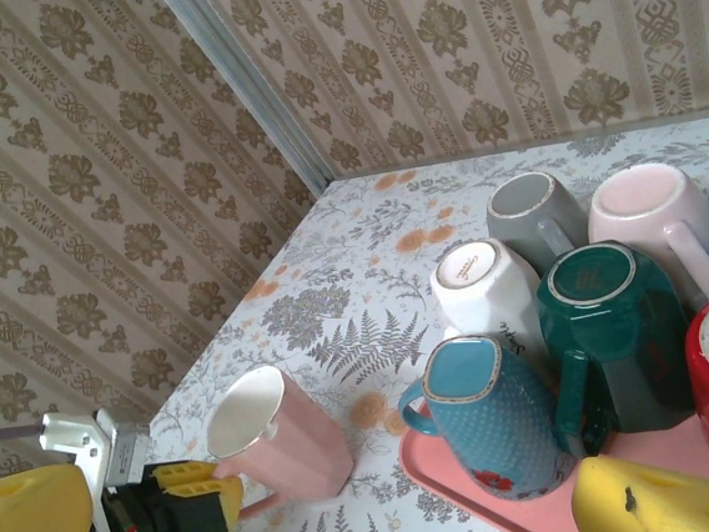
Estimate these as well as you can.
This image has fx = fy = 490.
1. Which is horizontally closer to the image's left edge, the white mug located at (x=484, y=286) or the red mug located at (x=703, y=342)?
the white mug
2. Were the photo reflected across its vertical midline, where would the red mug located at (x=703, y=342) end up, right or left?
left
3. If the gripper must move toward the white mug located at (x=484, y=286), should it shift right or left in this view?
right
